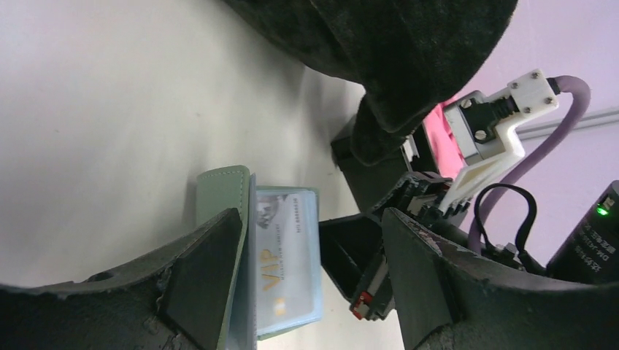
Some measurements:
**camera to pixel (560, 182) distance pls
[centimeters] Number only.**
69.6

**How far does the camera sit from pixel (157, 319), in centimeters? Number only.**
7.1

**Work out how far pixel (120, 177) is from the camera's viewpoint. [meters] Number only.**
0.162

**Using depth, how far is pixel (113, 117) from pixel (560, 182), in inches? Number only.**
33.2

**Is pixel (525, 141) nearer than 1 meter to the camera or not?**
Yes.

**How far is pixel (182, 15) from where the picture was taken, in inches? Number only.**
8.4

